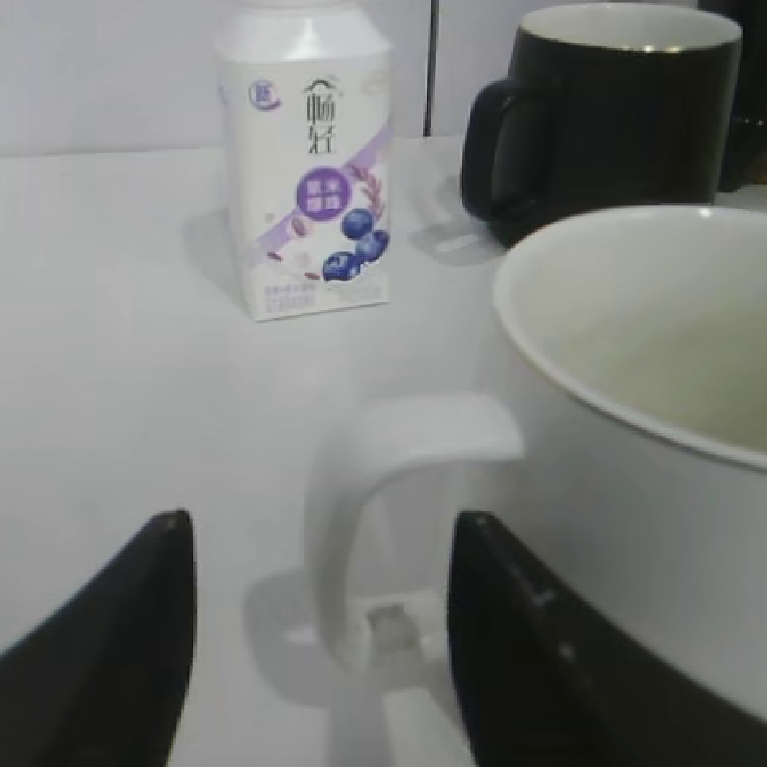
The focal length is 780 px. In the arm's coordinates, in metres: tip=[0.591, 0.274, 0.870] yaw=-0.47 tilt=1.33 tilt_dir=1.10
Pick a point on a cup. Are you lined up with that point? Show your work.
Cup: at (609, 115)
Going straight down, the gripper lands: below the image
Gap right in the image ≈ 0.106 m
Gap up in the image ≈ 0.206 m
Image right, in the arm's axes = (cos(yaw), sin(yaw)) = (cos(-0.47), sin(-0.47)) = (0.892, -0.453)
Image up, in the arm's axes = (-sin(yaw), cos(yaw)) = (0.453, 0.892)
Move = gap right * image right + gap up * image up = 0.106 * (0.892, -0.453) + 0.206 * (0.453, 0.892) = (0.188, 0.136) m
Goal = tip + move = (0.591, 0.274) + (0.188, 0.136) = (0.779, 0.410) m
Length of the move = sqrt(0.188^2 + 0.136^2) = 0.232 m
Lined up (within 0.02 m)? 0.232 >= 0.02, so no
